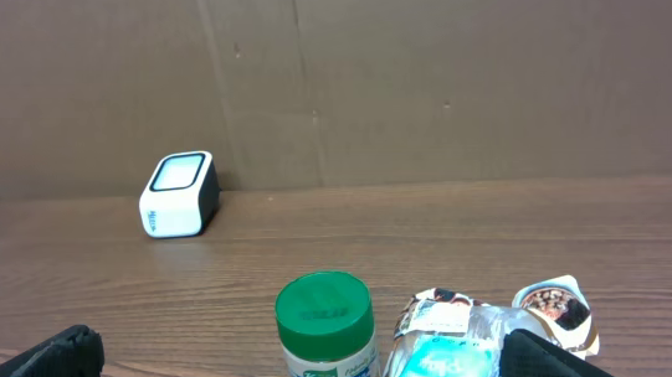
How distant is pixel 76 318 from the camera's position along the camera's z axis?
414mm

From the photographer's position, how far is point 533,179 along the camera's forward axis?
23.15 inches

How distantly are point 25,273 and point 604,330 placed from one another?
2.174ft

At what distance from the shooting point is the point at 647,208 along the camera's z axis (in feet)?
1.57

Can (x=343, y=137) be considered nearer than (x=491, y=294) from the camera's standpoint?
No

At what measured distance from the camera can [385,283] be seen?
41.0 cm

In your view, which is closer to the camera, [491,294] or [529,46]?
[491,294]

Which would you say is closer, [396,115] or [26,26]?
[396,115]

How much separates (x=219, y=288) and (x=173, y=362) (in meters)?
0.10

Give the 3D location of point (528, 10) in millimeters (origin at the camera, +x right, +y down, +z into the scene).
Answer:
(235, -218, 514)

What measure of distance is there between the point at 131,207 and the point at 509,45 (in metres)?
0.64

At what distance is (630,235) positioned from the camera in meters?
0.44

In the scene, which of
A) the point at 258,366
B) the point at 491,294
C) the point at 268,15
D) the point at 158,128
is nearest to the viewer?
the point at 258,366

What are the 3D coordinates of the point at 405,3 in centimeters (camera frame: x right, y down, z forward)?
(8.9, -24.0, 53.4)

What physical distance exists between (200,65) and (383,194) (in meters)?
0.34

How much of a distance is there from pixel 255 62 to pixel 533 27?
0.38m

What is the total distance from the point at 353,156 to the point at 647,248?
374 mm

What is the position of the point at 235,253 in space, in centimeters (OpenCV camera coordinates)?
(-12.8, 8.3, 50.2)

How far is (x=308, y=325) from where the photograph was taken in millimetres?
247

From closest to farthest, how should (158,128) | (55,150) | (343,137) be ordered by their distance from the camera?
(343,137), (158,128), (55,150)

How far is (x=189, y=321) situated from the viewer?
1.274 feet

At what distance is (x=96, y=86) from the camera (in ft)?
2.22

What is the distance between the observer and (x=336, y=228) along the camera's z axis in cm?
52.8
